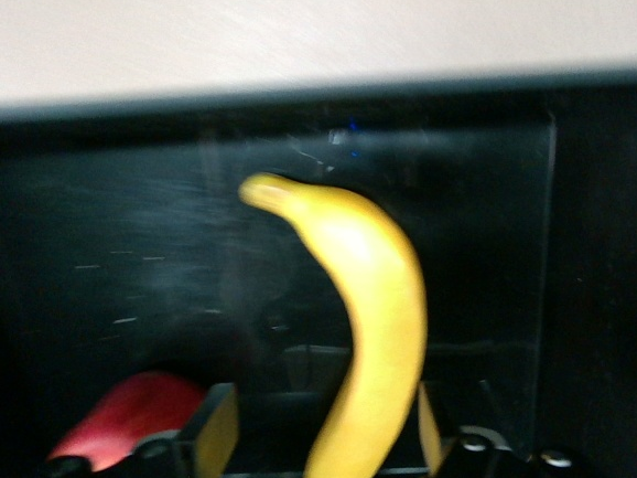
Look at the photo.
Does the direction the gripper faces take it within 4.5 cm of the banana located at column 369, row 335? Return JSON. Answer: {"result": true}
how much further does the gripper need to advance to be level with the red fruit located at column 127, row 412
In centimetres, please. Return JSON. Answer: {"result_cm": 4.2}
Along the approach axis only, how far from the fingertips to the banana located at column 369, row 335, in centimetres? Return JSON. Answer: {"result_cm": 3.9}
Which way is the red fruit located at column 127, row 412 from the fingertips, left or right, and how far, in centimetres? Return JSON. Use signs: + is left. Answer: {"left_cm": 10.2}
